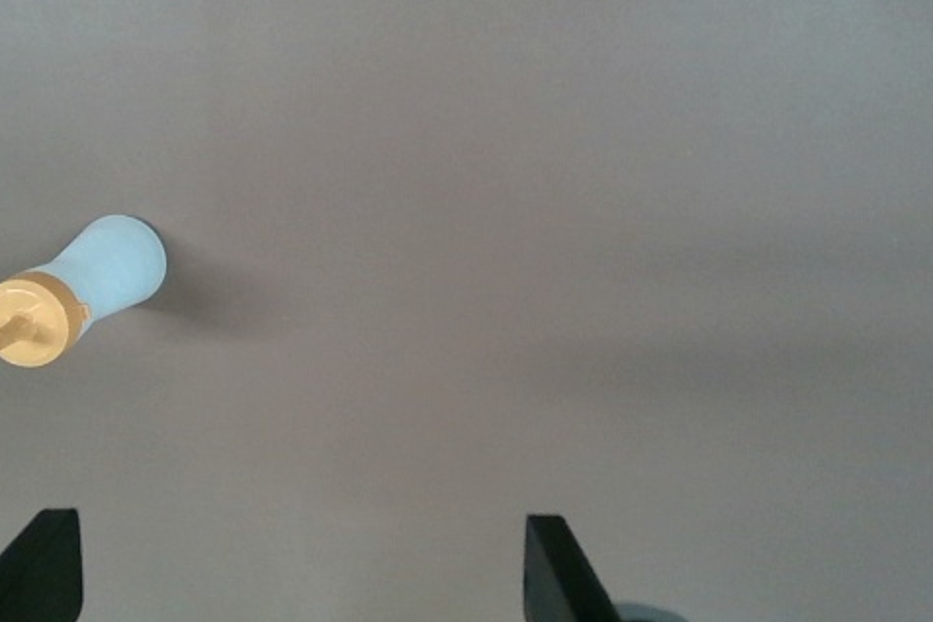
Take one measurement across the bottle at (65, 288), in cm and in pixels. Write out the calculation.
Real size ≈ 4.6 cm
Endpoints: (48, 263), (89, 325)
Size in pixels = √((89 − 48)² + (325 − 263)²) = 74 px
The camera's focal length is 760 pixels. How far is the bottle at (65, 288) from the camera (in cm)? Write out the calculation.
Distance = focal length × real size ÷ size in pixels = 760 × 4.6 ÷ 74 = 47.2 cm
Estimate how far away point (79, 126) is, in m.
0.562
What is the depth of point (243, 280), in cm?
58.3
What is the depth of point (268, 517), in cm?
63.0
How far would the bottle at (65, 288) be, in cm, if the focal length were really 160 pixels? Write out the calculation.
Distance = focal length × real size ÷ size in pixels = 160 × 4.6 ÷ 74 = 9.9 cm
